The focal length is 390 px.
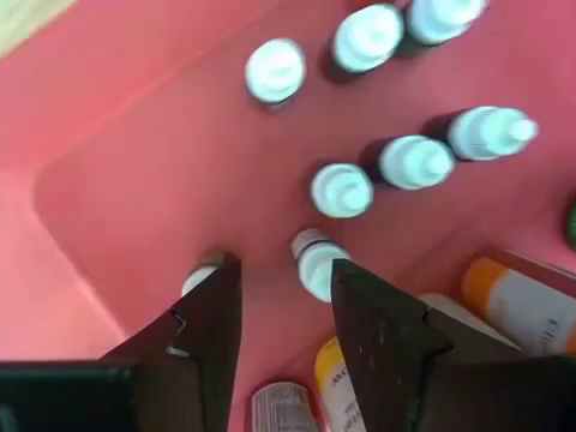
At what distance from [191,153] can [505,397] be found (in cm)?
13.4

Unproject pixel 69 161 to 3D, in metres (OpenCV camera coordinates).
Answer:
(-0.089, -0.022, 0.151)

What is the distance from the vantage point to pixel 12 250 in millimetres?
155

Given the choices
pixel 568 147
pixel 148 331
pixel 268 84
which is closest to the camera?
pixel 148 331

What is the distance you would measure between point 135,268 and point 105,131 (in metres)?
0.058

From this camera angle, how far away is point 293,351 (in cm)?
17.4

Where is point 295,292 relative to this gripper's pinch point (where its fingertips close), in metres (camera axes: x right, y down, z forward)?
(0.001, 0.015, 0.060)

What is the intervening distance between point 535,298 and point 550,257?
0.058 m

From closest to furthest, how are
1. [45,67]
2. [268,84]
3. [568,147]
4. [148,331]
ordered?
[148,331]
[268,84]
[45,67]
[568,147]

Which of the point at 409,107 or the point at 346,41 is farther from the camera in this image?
the point at 409,107

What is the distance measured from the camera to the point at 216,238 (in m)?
0.162

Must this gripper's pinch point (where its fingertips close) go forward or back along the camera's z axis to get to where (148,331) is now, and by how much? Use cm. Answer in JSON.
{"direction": "back", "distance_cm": 4.5}

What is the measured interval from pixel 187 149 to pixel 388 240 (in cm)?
9.2

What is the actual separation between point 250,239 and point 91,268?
0.224ft

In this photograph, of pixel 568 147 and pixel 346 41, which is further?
pixel 568 147

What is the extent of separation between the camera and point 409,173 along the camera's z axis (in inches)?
4.81

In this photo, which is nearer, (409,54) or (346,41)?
(346,41)

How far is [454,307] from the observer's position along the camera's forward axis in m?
0.161

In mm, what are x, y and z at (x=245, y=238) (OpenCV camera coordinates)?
(-18, 9, 164)

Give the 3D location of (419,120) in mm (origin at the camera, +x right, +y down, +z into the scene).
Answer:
(53, -39, 163)

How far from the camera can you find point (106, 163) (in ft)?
0.502

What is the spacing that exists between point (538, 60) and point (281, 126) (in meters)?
0.106

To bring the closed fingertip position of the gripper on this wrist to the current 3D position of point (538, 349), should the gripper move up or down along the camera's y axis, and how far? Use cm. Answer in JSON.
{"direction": "down", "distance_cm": 2.3}

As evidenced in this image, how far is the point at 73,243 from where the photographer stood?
0.514 feet

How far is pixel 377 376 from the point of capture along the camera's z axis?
0.268 feet

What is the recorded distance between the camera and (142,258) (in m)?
0.161

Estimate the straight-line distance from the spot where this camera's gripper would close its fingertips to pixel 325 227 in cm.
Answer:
6.0
